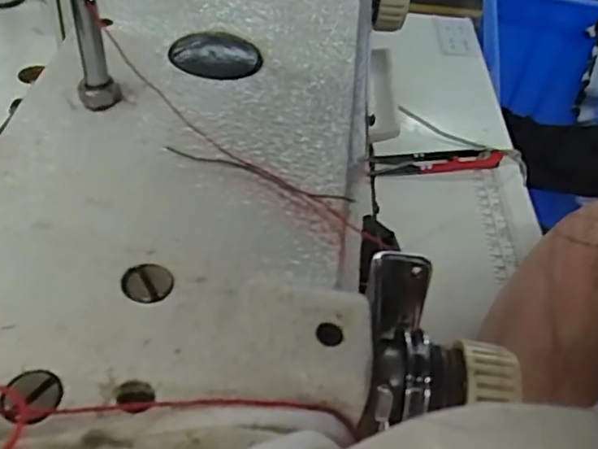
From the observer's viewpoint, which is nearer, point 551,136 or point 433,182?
point 433,182

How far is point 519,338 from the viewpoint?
0.321m

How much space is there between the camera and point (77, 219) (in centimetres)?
9.8

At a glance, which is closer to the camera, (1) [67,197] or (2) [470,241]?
(1) [67,197]

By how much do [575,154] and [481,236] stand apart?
1.896 ft

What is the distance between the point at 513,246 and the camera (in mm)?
427

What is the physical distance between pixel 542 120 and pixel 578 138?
0.191ft

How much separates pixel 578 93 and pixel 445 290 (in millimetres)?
685

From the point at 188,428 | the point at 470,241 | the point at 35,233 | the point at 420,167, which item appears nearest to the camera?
the point at 188,428

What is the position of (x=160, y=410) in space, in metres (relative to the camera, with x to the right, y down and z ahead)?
(-0.017, 0.023, 0.074)

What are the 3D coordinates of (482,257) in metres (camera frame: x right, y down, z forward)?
(0.121, 0.022, 0.418)

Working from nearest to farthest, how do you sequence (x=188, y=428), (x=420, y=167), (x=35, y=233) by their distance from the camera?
(x=188, y=428)
(x=35, y=233)
(x=420, y=167)

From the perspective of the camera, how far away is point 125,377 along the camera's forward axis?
7.9 centimetres

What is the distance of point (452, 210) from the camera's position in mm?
449

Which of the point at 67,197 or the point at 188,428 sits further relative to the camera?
the point at 67,197

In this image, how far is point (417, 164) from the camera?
476 millimetres

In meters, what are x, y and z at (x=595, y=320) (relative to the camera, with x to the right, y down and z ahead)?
(0.153, 0.049, 0.329)

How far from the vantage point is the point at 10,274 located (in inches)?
3.56

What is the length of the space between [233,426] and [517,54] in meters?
0.913

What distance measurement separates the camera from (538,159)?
91.7 cm

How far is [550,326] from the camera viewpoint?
12.64 inches

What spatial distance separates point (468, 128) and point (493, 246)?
1.040 ft

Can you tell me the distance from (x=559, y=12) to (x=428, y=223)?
0.626 meters
